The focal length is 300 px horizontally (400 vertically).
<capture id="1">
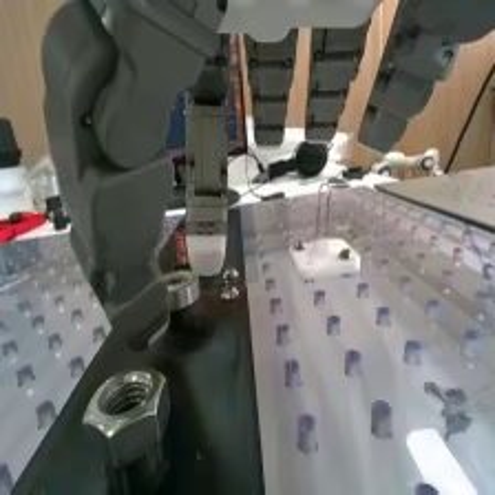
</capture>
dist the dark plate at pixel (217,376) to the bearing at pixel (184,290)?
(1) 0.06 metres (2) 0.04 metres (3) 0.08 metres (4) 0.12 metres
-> (2)
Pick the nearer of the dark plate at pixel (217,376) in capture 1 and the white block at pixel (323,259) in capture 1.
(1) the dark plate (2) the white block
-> (1)
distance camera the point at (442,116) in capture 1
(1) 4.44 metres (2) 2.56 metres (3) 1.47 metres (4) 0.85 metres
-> (2)
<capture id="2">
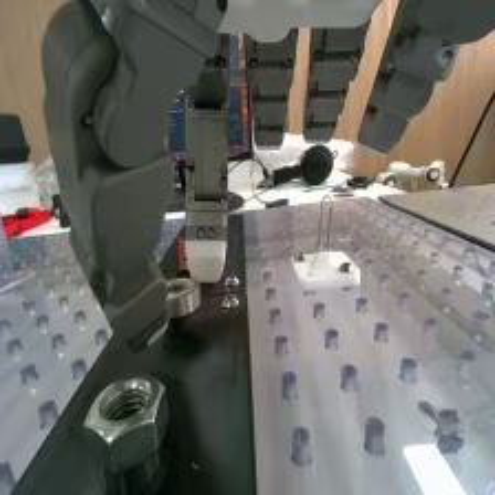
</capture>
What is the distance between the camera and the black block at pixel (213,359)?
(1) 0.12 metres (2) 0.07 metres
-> (1)
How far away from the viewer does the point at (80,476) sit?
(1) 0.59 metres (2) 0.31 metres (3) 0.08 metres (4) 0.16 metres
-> (3)
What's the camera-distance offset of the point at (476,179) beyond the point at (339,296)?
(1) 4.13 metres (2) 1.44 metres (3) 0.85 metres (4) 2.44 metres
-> (4)
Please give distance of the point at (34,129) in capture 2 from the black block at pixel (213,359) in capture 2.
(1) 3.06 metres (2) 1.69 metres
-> (1)
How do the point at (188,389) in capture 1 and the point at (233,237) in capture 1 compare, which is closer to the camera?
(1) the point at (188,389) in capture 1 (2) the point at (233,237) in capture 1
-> (1)
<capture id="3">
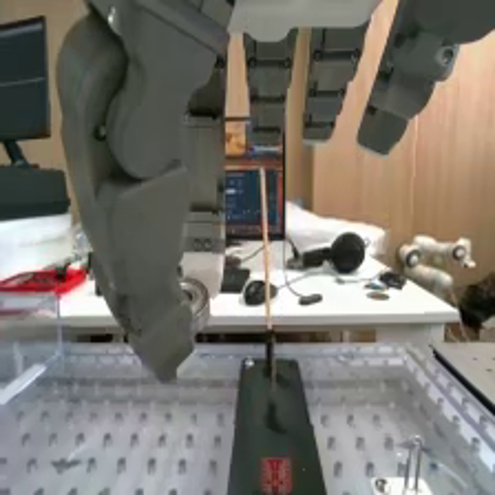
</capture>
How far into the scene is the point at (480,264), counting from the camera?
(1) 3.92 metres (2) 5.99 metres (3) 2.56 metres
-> (3)
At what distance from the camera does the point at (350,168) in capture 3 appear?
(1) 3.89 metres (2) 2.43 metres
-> (2)
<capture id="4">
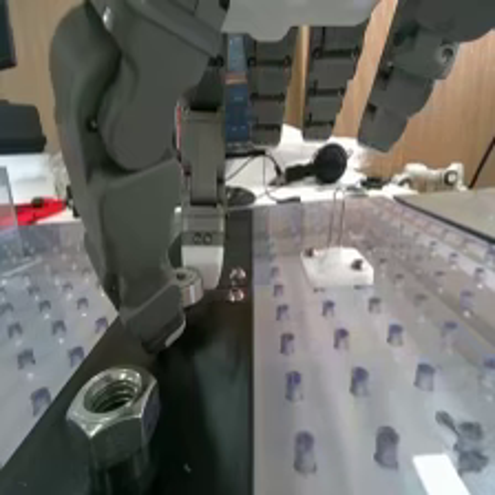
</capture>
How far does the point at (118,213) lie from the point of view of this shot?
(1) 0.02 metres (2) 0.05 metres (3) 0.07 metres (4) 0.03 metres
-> (3)
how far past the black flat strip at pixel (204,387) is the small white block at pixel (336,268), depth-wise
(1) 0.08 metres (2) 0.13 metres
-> (1)
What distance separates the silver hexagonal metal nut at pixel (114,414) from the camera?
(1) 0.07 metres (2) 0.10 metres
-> (1)
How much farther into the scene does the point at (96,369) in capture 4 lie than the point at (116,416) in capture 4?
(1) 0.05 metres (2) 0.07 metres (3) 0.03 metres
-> (1)
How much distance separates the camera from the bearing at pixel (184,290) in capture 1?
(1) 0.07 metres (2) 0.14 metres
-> (2)
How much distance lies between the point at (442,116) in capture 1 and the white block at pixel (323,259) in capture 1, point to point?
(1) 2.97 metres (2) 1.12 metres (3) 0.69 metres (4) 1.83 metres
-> (1)
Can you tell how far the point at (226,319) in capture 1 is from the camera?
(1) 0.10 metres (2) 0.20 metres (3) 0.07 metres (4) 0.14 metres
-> (4)
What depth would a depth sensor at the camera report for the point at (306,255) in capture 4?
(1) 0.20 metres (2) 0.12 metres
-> (1)
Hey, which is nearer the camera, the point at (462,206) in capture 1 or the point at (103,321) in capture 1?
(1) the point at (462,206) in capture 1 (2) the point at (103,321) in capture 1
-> (2)
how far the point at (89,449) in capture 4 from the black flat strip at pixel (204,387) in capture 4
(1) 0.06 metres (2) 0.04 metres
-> (2)
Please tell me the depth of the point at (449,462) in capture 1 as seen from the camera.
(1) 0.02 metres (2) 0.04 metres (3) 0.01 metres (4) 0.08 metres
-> (4)
